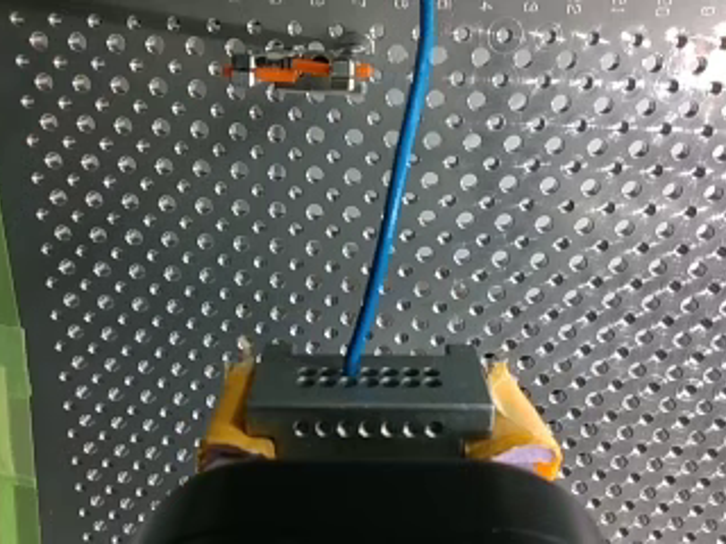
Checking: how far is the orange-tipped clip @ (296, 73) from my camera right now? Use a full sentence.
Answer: In this image, the depth of the orange-tipped clip @ (296, 73) is roughly 18.5 centimetres.
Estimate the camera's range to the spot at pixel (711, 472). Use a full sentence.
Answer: The range from the camera to the spot at pixel (711, 472) is 39.6 centimetres.
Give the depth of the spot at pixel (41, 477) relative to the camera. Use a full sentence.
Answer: The spot at pixel (41, 477) sits 43.5 centimetres from the camera.
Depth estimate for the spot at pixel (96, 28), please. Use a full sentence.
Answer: The range from the camera to the spot at pixel (96, 28) is 34.1 centimetres.
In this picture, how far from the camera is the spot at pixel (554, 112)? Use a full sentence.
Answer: Seen from the camera, the spot at pixel (554, 112) lies at a depth of 33.6 centimetres.
